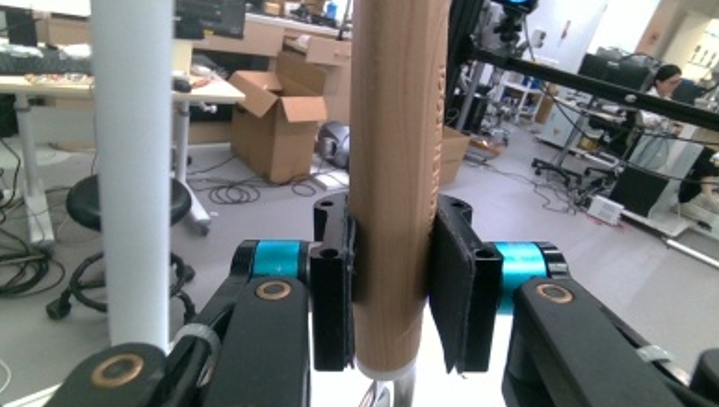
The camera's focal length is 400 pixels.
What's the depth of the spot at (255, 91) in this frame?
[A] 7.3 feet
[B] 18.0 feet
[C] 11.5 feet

A

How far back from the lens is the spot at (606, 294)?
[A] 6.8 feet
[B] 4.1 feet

A

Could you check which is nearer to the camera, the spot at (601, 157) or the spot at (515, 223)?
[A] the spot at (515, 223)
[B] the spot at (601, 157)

A

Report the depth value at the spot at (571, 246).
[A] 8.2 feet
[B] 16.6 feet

A

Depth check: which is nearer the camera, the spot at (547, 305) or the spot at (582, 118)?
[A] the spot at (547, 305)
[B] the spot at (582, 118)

A

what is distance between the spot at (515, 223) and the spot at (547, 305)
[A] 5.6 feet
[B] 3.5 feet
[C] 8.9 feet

C

